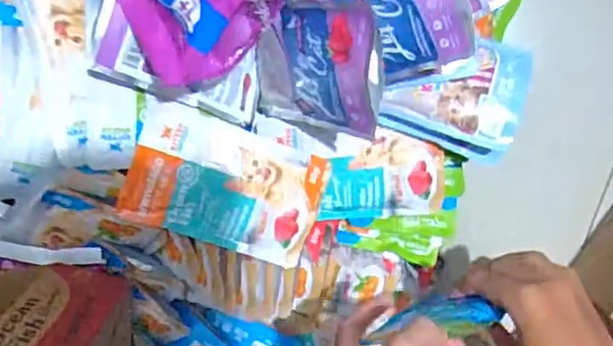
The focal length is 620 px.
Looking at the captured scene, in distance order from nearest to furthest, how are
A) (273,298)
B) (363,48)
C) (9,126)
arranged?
(363,48), (9,126), (273,298)

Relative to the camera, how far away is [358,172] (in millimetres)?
493

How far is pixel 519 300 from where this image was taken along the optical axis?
41.2 cm

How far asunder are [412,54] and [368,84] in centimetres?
4.0

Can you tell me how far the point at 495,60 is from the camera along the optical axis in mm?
471

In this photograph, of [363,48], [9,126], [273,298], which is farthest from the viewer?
[273,298]

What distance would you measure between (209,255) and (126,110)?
0.133 m

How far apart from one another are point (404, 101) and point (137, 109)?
0.200 metres

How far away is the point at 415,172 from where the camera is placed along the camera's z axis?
50.0 centimetres

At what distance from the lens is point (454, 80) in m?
0.464

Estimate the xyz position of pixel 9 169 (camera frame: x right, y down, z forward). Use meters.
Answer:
(-0.218, -0.002, 0.452)

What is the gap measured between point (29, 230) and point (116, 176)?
8.1 cm

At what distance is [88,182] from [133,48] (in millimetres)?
112

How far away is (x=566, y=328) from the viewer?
393mm

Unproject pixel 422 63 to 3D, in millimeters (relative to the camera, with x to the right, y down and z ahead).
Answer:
(78, -74, 413)

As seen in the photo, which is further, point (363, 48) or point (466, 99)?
point (466, 99)

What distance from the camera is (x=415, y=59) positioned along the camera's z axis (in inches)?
16.28

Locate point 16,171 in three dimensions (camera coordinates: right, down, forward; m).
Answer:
(-0.213, -0.001, 0.453)

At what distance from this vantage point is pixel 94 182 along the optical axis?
0.474m

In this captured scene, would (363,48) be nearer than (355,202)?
Yes

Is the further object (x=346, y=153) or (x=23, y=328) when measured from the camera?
(x=346, y=153)

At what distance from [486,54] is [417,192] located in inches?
4.74

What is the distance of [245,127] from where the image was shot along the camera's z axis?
1.598ft
